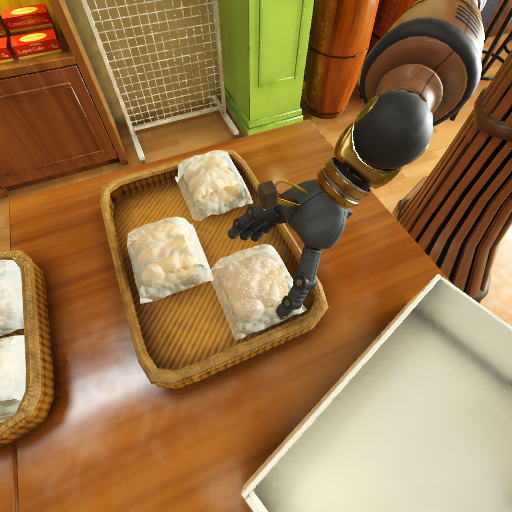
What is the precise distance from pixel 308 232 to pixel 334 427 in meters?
0.261

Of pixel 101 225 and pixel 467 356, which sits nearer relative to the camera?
pixel 467 356

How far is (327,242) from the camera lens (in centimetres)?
37.0

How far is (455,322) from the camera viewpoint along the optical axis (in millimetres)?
453

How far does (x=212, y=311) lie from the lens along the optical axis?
1.638ft

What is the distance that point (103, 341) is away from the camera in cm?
47.8

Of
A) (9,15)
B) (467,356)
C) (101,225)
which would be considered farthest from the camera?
(9,15)

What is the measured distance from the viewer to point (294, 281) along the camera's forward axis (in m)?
0.400

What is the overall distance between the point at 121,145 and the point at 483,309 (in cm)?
182.4

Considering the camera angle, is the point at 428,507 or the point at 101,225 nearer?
the point at 428,507

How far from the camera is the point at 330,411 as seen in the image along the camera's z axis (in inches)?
16.69

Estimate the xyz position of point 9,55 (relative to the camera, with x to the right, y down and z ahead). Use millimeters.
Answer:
(-971, -790, 1237)

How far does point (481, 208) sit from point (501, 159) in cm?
16.1

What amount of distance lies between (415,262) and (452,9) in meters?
0.365

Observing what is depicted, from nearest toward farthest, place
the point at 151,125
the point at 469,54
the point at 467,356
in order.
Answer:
the point at 469,54 → the point at 467,356 → the point at 151,125

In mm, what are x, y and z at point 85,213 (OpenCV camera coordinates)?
(-332, -83, 612)

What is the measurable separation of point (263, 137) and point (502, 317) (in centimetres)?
126.8

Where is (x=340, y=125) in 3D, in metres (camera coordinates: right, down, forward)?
(0.534, -0.824, 1.983)

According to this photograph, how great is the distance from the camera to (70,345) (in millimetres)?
474

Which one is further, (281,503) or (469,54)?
(281,503)

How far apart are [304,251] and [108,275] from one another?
1.147 feet

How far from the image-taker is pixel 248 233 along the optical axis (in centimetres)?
48.3

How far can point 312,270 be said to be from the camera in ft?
1.272
